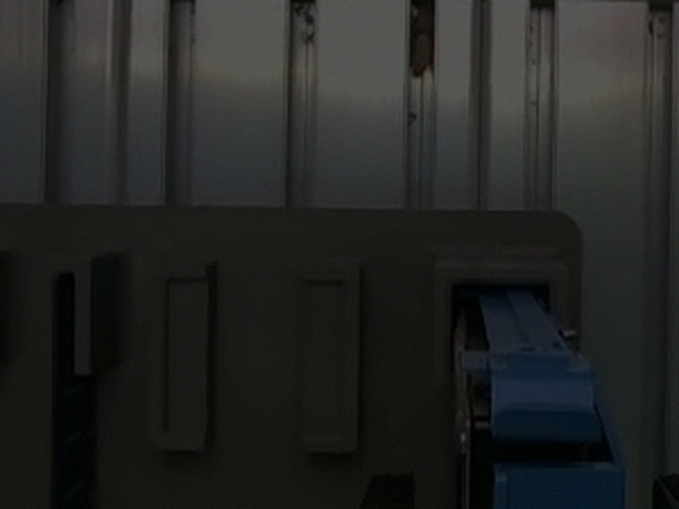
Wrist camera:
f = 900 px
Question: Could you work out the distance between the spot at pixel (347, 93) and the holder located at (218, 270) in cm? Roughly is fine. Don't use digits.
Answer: Seven centimetres.

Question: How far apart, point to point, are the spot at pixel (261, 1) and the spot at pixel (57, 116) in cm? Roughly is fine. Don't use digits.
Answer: Eight centimetres.

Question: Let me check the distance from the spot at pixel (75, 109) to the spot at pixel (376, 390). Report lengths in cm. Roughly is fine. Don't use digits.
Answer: Fourteen centimetres.

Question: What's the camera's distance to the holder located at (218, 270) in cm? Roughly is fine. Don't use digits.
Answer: Thirty centimetres.

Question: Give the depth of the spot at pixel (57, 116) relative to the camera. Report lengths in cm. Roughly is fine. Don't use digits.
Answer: Thirty-one centimetres.

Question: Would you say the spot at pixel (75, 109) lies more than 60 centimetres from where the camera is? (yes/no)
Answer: No.

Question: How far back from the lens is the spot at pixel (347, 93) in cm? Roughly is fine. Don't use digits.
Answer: Thirty centimetres.

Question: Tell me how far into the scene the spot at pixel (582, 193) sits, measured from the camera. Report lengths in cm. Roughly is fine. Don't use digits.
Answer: Twenty-nine centimetres.

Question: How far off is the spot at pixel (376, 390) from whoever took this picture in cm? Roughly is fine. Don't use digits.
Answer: Thirty centimetres.

